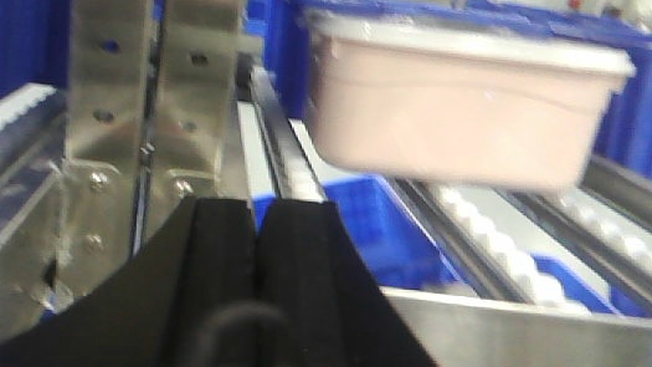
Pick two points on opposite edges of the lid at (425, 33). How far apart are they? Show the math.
Actual size ≈ 30.0 cm
Opposite edges: (309, 19), (628, 59)
Apparent size = sqrt((628 - 309)^2 + (59 - 19)^2) = 321 px
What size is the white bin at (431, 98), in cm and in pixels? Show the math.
Actual size ≈ 28.2 cm
Opposite edges: (312, 84), (599, 120)
Apparent size = sqrt((599 - 312)^2 + (120 - 84)^2) = 289 px
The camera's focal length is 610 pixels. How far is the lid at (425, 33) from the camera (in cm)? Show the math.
Depth = focal length * actual size / apparent size = 610 * 30.0 / 321 = 57.0 cm
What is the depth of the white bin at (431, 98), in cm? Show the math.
Depth = focal length * actual size / apparent size = 610 * 28.2 / 289 = 59.5 cm
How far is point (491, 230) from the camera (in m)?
0.513
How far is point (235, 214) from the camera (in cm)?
10.9
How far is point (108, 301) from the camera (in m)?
0.079
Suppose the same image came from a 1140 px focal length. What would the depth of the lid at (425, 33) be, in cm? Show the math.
Depth = focal length * actual size / apparent size = 1140 * 30.0 / 321 = 106.5 cm
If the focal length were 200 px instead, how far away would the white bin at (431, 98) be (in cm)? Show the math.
Depth = focal length * actual size / apparent size = 200 * 28.2 / 289 = 19.5 cm
